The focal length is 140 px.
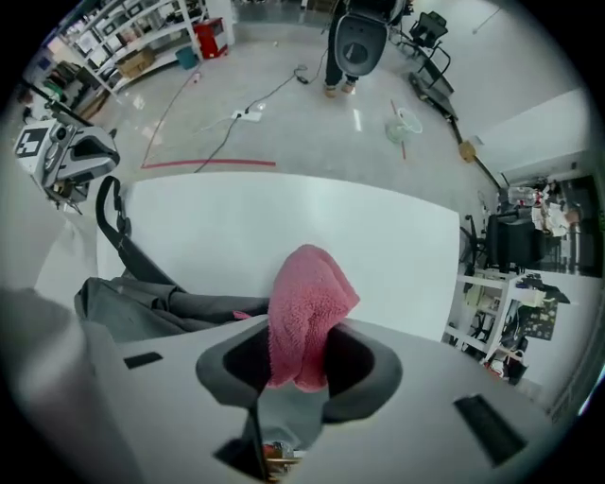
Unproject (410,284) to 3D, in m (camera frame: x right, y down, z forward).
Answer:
(0.198, 0.069, 0.218)

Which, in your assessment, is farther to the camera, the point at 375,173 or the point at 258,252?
the point at 375,173

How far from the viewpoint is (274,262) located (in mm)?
189

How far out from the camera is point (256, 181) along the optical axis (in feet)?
0.60

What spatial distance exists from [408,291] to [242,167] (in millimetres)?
1128

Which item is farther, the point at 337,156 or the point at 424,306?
the point at 337,156

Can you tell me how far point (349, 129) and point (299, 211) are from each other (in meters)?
1.34

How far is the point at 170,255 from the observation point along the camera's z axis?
0.559 ft

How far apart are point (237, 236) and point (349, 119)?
4.952ft

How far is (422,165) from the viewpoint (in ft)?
3.67

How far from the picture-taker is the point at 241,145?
0.91 metres

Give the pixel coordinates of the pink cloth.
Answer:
(307, 303)

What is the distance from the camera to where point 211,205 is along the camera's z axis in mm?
176

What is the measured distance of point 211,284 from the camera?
0.18 metres

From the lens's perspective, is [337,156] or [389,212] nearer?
[389,212]

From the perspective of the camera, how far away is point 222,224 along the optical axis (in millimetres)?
179

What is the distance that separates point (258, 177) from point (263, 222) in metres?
0.07

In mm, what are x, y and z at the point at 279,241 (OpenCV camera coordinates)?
(-29, -6, 189)
